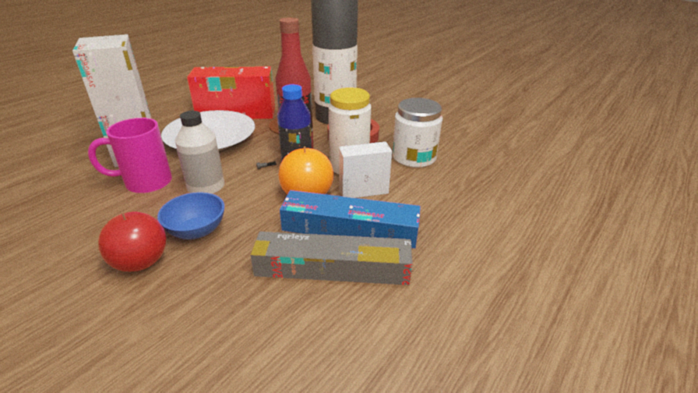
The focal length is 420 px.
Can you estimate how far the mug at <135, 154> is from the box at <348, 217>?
0.341 meters

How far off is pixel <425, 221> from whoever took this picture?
0.621 meters

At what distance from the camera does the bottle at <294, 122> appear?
0.666 meters

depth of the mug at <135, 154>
0.634 meters

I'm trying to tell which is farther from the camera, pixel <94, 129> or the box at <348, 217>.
pixel <94, 129>

